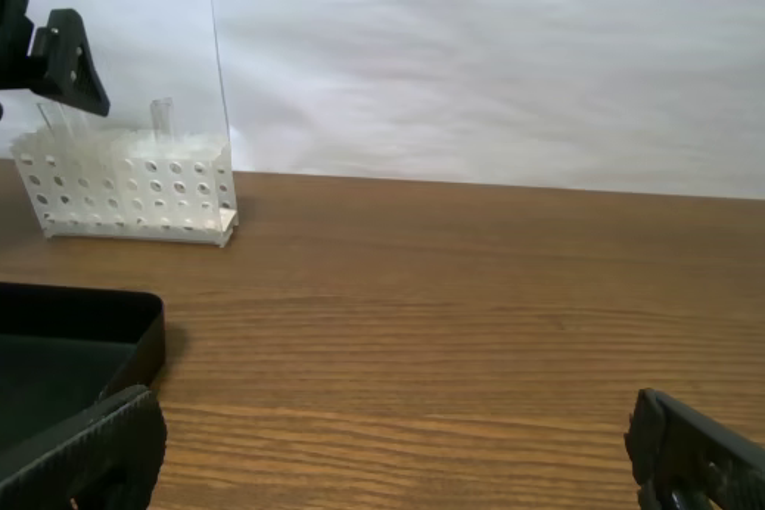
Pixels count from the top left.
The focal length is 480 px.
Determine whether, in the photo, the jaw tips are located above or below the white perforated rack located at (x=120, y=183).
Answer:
Below
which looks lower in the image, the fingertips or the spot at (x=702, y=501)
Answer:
The spot at (x=702, y=501)
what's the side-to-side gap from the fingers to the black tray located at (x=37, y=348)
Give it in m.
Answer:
0.258 m left
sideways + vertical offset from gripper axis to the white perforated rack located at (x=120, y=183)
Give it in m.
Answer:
0.262 m left and 0.067 m down
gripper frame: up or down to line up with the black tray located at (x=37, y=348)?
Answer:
Down
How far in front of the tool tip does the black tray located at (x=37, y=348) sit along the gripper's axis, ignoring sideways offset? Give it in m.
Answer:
About 0.195 m
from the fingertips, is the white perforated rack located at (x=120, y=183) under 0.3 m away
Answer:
No
